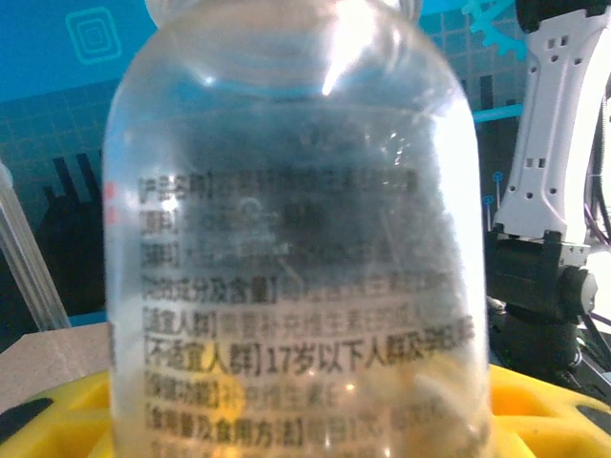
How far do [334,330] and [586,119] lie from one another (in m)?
0.371

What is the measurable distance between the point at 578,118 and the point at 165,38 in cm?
35.9

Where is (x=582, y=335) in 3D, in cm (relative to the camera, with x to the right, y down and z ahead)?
(30.1, 11.6, 39.9)

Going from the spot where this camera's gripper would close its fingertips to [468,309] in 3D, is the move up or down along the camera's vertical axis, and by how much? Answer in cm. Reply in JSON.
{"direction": "up", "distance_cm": 2.2}

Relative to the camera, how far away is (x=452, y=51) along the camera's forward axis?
58.3 centimetres

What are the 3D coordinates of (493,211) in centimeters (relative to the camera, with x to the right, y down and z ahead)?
(33.6, -3.1, 66.1)

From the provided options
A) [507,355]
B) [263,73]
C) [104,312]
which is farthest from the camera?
[104,312]

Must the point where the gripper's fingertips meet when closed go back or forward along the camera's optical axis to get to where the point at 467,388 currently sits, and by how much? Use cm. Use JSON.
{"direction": "back", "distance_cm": 4.0}

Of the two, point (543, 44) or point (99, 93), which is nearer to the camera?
point (543, 44)

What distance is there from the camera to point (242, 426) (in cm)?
4.7

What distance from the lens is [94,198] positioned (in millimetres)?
671

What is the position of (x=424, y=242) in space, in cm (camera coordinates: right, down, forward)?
(1.7, 0.2, 5.2)

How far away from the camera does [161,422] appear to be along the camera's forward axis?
0.158 ft

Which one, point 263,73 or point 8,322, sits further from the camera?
point 8,322

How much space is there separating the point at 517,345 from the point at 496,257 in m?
0.100

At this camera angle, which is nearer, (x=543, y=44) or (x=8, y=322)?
(x=543, y=44)

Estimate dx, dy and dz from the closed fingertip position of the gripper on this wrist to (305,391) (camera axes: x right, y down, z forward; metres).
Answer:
(-0.001, -0.013, -0.045)

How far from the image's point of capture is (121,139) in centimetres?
5.5

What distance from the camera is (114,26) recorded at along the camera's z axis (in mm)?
581

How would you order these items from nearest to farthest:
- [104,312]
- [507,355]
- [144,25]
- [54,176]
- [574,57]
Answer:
1. [574,57]
2. [507,355]
3. [144,25]
4. [54,176]
5. [104,312]

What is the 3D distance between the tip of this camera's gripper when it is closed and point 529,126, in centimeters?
33.3

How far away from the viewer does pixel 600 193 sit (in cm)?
59.5

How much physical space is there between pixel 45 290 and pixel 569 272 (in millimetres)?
829

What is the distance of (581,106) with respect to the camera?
1.004 feet

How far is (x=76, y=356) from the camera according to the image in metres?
0.579

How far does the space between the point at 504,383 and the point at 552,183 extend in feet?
1.035

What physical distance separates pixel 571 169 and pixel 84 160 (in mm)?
706
